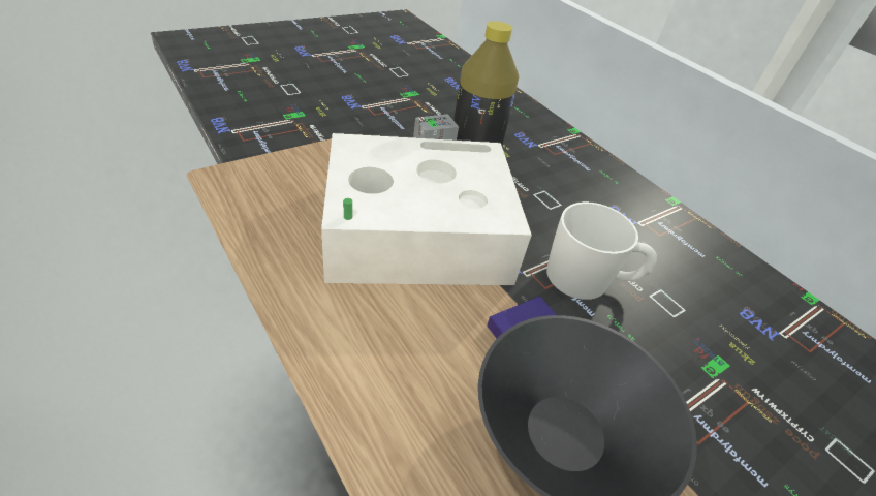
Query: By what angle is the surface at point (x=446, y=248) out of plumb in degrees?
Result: 0°
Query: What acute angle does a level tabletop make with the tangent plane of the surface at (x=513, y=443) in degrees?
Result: 46°
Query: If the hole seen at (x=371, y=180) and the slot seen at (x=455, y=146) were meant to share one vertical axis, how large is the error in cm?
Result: 11.9 centimeters
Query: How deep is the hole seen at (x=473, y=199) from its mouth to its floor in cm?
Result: 0.6 centimeters
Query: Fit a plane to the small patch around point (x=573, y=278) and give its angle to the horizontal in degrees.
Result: 85°
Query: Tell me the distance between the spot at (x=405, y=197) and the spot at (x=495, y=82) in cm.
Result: 19.5 centimeters
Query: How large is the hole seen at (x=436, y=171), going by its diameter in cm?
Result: 4.3 centimeters
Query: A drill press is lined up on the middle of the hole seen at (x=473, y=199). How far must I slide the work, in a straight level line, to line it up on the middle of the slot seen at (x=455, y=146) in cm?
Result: 9.5 centimeters
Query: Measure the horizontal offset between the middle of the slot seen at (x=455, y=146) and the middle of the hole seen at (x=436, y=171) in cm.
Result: 5.6 centimeters
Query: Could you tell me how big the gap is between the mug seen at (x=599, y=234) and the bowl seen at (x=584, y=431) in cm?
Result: 7.0 centimeters
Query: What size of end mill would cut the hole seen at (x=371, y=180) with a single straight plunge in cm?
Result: 4.5 centimeters
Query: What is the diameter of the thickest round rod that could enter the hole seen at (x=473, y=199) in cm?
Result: 3.0 centimeters
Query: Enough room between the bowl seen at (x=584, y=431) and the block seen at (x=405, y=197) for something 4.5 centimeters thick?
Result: Yes
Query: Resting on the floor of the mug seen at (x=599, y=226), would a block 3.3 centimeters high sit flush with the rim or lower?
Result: Yes
